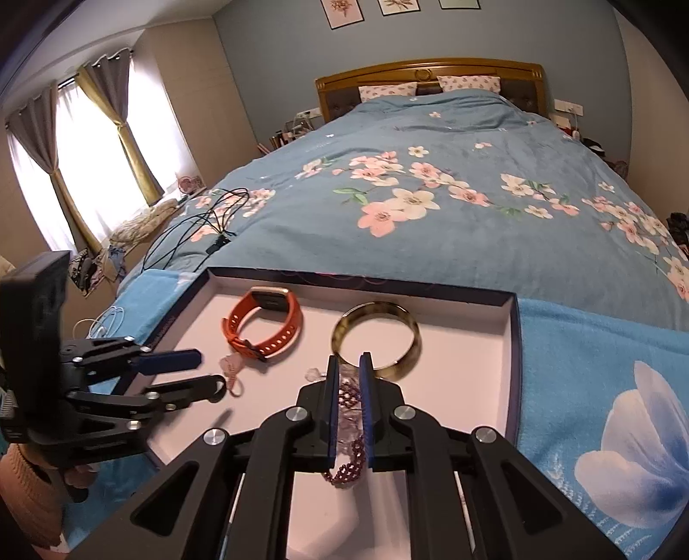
**How wide should I open the fingers to get around the orange watch?**
About 6.5 centimeters

**Figure out whether the orange watch or the wooden headboard is nearer the camera.**
The orange watch

